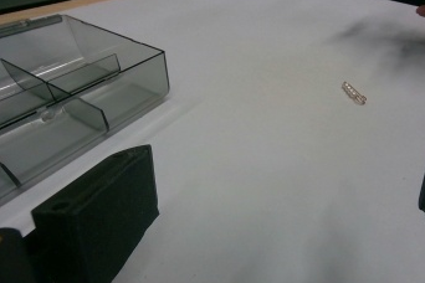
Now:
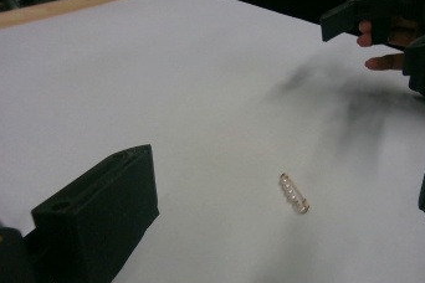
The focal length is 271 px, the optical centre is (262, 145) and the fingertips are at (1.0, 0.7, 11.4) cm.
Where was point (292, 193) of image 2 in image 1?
[353, 91]
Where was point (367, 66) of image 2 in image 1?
[418, 13]
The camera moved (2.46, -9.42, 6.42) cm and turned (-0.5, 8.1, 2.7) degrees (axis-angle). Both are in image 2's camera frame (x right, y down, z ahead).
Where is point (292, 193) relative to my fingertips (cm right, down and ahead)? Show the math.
In image 1: (353, 91)
Lens distortion: small
Corrected for the turn = (353, 91) rotated by (0.5, -8.1, -2.7) degrees = (310, 87)
Shift in y = 87 - 193 = -106 px
Pixels from centre = 87 - 145 = -58 px
Depth = (focal length * move down - pixels from centre * move ahead) / shift = (271 * (-9.42) - (-58) * 6.42) / (-106) = (-2552.82 - (-372.36)) / (-106) = -2180.46 / (-106) = 20.6 cm
Right of the camera = (x - centre x) * depth / focal length = (292 - 262) * 20.6 / 271 = 2.3 cm
Down from the camera = (y - centre y) * depth / focal length = (193 - 145) * 20.6 / 271 = 3.6 cm
From the fingertips = (right, down, depth) - fingertips = (2.3, 3.6, 20.6) - (1.0, 0.7, 11.4) = (1.3, 2.9, 9.2) cm
Between the fingers? no
